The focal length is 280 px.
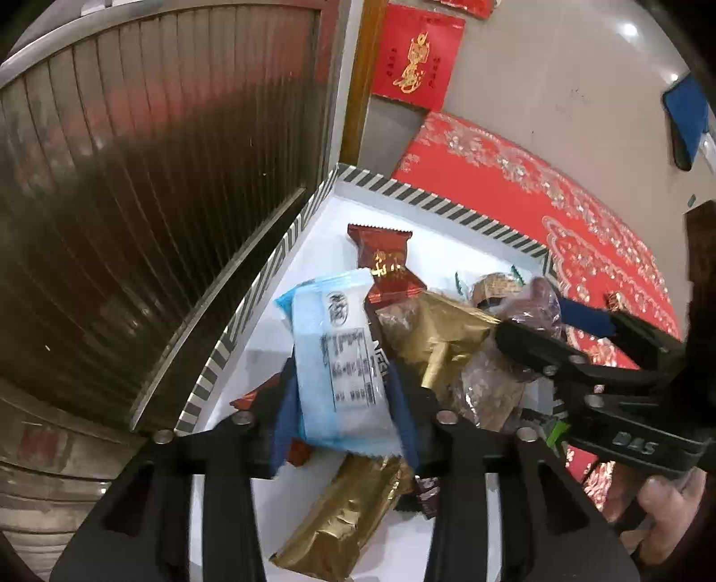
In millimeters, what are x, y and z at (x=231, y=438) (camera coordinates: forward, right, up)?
(67, -32, -41)

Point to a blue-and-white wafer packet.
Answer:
(336, 358)

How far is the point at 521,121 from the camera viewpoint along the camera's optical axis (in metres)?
0.457

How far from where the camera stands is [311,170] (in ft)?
1.979

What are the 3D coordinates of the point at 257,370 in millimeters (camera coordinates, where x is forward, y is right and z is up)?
(156, -52, -46)

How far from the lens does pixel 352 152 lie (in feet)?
2.175

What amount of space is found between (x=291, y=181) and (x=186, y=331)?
1.168ft

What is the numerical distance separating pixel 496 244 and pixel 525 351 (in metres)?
0.156

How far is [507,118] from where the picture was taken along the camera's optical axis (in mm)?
469

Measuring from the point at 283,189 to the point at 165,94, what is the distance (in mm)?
348

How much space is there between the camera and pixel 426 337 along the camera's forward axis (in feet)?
0.415

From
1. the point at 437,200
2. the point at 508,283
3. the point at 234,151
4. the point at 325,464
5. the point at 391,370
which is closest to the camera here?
the point at 391,370

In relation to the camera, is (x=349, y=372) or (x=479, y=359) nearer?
(x=349, y=372)

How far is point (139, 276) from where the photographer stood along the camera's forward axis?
0.804 feet

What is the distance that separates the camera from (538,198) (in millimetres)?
356

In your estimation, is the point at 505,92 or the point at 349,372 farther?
the point at 505,92

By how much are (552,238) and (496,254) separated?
6.12 inches

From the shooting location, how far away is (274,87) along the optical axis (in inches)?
12.51
